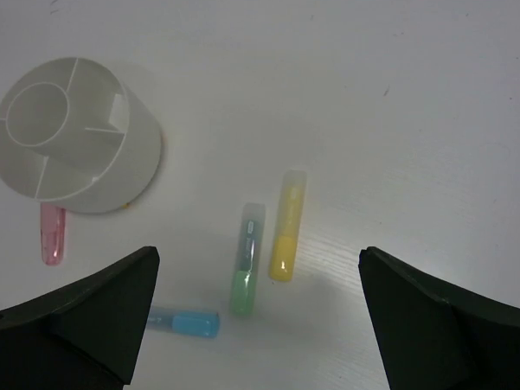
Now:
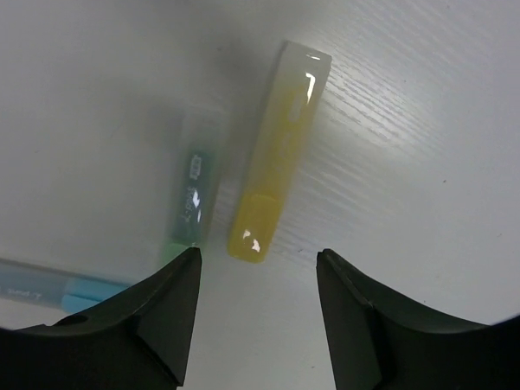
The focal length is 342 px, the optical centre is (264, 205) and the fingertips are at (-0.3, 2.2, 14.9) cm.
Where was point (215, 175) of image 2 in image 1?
[260, 235]
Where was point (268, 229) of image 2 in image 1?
[291, 257]
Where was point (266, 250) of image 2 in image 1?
[292, 272]
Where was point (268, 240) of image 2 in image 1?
[292, 265]
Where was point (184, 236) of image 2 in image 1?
[246, 265]
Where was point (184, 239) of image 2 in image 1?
[246, 267]
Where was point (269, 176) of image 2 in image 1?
[287, 228]
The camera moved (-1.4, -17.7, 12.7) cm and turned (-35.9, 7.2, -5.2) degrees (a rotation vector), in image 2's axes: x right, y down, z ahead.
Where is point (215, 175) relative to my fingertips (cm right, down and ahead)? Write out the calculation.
Same point in image 1: (260, 235)
Lens distortion: small
Without the rotation = (260, 235) rotated by (35.9, -7.2, 5.2) degrees = (219, -3)
Shift in y = -3 - 175 = -178 px
Pixels from centre = -3 - 205 = -208 px
Depth = (focal length * move down - pixels from centre * move ahead) / shift = (342 * (-17.7) - (-208) * 12.7) / (-178) = (-6053.4 - (-2641.6)) / (-178) = -3411.8 / (-178) = 19.2 cm
Right of the camera = (x - centre x) * depth / focal length = (215 - 264) * 19.2 / 342 = -2.8 cm
Down from the camera = (y - centre y) * depth / focal length = (175 - 205) * 19.2 / 342 = -1.7 cm
From the fingertips = (right, down, depth) - fingertips = (-2.8, -1.7, 19.2) - (-0.3, 2.2, 14.9) = (-2.5, -3.9, 4.3) cm
Is that point where the fingertips would close? no
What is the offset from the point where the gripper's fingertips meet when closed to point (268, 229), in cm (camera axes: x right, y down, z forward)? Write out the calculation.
Same point in image 1: (291, 257)
Lens distortion: small
Without the rotation = (291, 257) rotated by (35.9, -7.2, 5.2) degrees = (253, 29)
Shift in y = 29 - 229 = -200 px
Pixels from centre = 29 - 205 = -176 px
Depth = (focal length * move down - pixels from centre * move ahead) / shift = (342 * (-17.7) - (-176) * 12.7) / (-200) = (-6053.4 - (-2235.2)) / (-200) = -3818.2 / (-200) = 19.1 cm
Right of the camera = (x - centre x) * depth / focal length = (268 - 264) * 19.1 / 342 = 0.2 cm
Down from the camera = (y - centre y) * depth / focal length = (229 - 205) * 19.1 / 342 = 1.3 cm
From the fingertips = (right, down, depth) - fingertips = (0.2, 1.3, 19.1) - (-0.3, 2.2, 14.9) = (0.5, -0.9, 4.2) cm
Is that point where the fingertips would close? no
